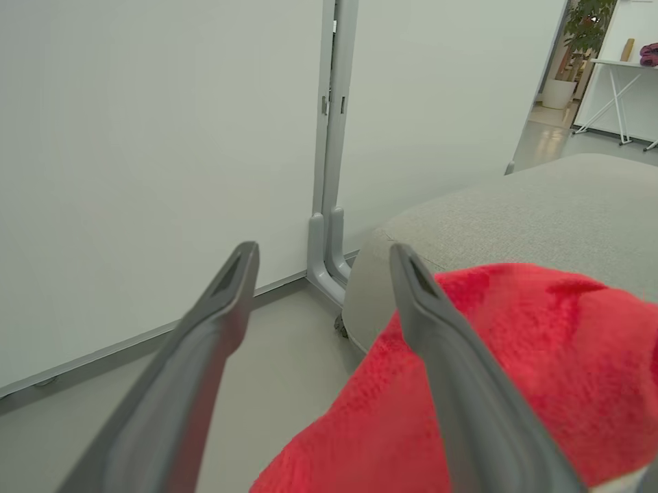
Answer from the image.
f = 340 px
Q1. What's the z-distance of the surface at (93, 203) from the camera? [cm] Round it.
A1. 48

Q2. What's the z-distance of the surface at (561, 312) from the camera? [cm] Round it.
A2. 14

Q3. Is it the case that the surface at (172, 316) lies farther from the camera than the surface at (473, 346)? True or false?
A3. true

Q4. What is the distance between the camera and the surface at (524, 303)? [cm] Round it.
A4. 15

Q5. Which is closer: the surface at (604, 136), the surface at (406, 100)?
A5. surface at (406, 100)

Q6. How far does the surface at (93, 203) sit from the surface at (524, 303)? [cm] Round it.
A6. 56

